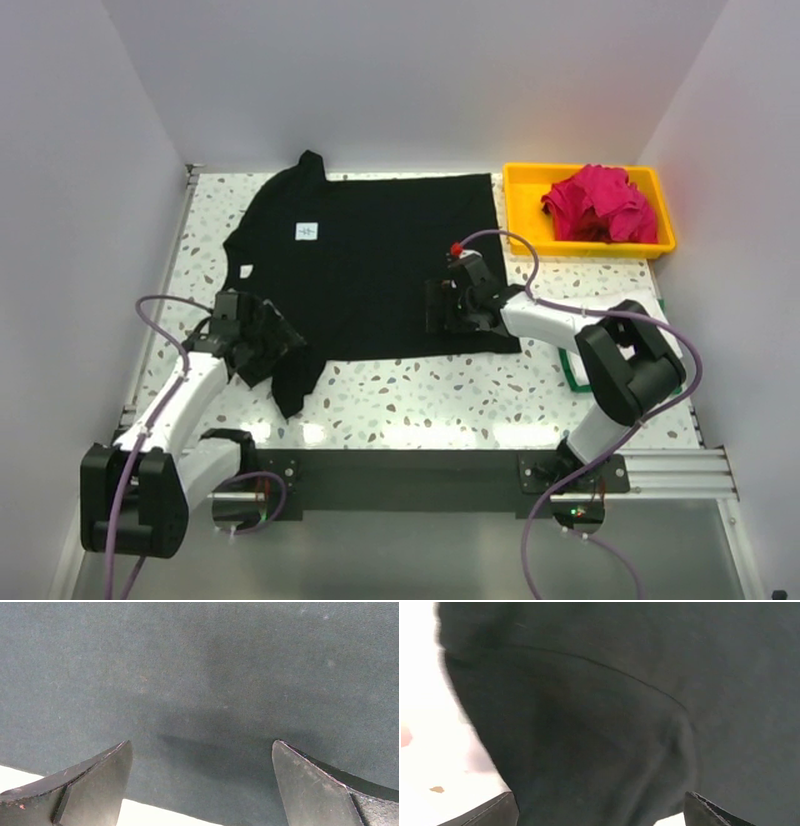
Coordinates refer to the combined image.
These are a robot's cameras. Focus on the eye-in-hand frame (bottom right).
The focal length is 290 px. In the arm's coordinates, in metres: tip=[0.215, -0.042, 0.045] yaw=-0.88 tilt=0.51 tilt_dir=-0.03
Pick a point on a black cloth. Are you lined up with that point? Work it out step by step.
Black cloth: pixel (589, 792)
Where the gripper would land: (580, 763)
Offset right in the picture ~ 0.004 m
Offset up in the picture ~ -0.023 m
Picture right, in the arm's axes = (cos(yaw), sin(yaw)) = (cos(-0.88), sin(-0.88)) = (0.637, -0.771)
Picture up, in the arm's axes = (-sin(yaw), cos(yaw)) = (0.771, 0.637)
Move = offset right * picture right + offset up * picture up = 0.004 * (0.637, -0.771) + (-0.023) * (0.771, 0.637) = (-0.015, -0.018) m
New position = tip + move = (0.215, -0.042) + (-0.015, -0.018) = (0.200, -0.060) m
Length of the move = sqrt((-0.015)**2 + (-0.018)**2) = 0.023 m
Lined up (within 0.02 m)? 0.023 >= 0.02, so no
